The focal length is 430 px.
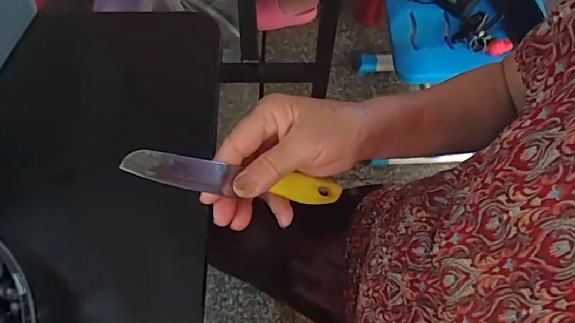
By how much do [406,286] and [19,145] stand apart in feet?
1.295

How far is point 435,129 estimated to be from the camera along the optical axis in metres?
0.383

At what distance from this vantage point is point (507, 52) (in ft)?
2.541

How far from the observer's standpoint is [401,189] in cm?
52.7

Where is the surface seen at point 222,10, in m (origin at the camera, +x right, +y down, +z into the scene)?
(-0.170, -0.395, 1.120)

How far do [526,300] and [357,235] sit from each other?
264mm

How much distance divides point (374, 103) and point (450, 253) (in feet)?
0.424

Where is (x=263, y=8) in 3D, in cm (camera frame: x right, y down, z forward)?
(-6.8, -44.1, 123.7)

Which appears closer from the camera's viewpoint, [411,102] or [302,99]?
[302,99]

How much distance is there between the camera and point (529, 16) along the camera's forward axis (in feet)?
2.915

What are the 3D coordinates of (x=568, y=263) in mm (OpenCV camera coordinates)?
(157, 57, 238)

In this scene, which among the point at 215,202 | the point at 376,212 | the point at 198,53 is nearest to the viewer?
the point at 215,202

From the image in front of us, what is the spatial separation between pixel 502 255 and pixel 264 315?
2.669 ft

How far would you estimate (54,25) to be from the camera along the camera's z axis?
0.410 meters

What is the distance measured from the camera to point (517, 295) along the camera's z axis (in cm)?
26.4

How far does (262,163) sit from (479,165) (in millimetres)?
163

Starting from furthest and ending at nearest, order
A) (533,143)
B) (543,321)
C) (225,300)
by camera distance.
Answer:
(225,300)
(533,143)
(543,321)

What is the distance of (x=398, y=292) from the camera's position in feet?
1.202

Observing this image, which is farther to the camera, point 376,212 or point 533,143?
point 376,212

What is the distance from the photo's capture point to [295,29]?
1.327 metres

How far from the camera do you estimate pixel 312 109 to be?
312 mm

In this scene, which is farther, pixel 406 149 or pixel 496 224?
pixel 406 149

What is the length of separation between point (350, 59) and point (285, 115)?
1.031 m
